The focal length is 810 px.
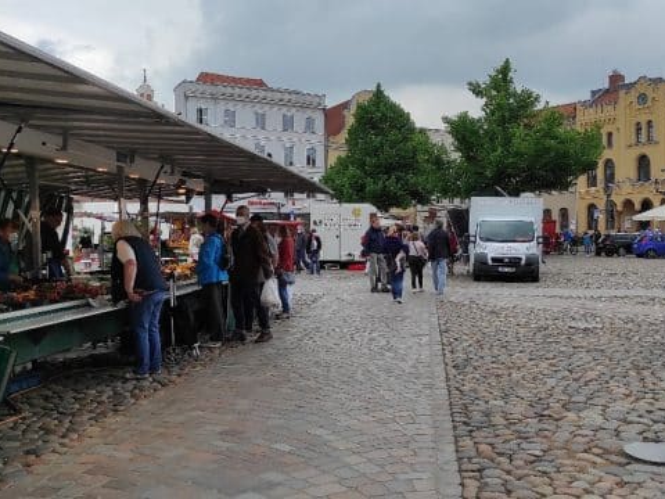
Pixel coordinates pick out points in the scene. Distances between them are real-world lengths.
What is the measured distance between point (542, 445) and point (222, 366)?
4.36 metres

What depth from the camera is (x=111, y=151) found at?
1128 centimetres

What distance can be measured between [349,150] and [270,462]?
5127cm

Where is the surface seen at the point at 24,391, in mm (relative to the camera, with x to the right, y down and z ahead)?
(-2979, 1375, 8010)

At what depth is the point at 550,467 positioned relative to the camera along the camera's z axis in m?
5.47

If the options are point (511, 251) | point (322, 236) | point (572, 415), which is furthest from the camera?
point (322, 236)

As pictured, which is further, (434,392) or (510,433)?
(434,392)

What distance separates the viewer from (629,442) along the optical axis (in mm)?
6021

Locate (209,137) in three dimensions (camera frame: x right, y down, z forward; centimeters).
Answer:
(-143, -130, 956)

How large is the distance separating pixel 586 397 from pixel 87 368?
18.1 ft

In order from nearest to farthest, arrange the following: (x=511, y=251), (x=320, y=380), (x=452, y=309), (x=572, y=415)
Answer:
(x=572, y=415)
(x=320, y=380)
(x=452, y=309)
(x=511, y=251)

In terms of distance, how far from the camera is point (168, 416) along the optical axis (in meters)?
6.81

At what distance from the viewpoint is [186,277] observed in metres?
12.3

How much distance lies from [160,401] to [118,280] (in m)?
1.75

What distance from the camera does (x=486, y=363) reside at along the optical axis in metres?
9.54

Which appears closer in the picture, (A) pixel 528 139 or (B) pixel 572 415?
(B) pixel 572 415

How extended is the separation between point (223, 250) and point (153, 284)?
2.46m

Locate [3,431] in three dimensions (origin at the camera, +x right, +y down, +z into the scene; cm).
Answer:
(-257, 143, 648)

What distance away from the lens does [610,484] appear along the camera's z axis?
16.7 ft

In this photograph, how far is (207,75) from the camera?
254 ft

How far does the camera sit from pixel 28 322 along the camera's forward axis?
23.3 feet

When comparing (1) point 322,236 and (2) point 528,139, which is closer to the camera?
(1) point 322,236

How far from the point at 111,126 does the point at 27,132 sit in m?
1.06
